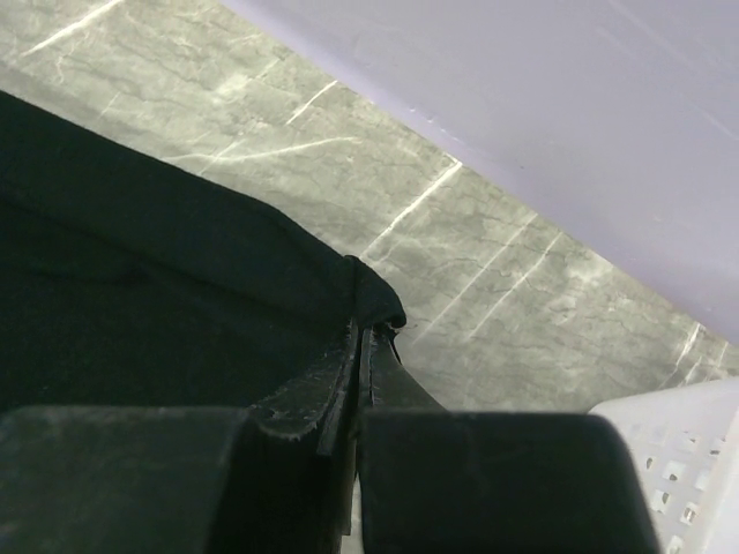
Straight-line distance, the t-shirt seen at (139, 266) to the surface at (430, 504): 176 mm.
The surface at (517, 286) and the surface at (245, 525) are 199 mm apart.
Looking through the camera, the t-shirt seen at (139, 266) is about 176 mm away.
